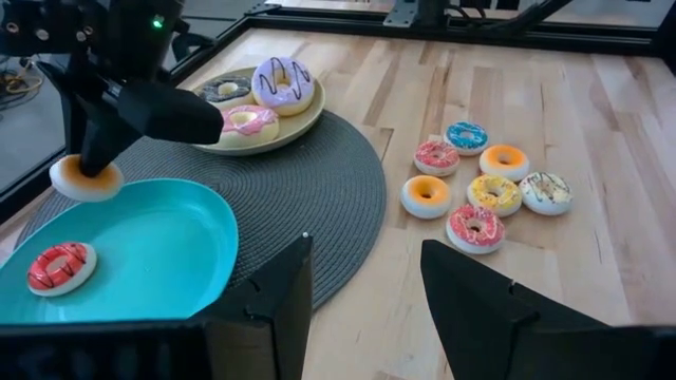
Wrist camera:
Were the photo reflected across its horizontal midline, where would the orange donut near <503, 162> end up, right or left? Right
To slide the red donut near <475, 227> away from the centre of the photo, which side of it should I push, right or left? Left
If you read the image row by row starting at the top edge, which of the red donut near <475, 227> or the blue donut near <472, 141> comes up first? The blue donut
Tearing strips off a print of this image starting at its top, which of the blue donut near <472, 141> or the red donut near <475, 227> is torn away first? The blue donut
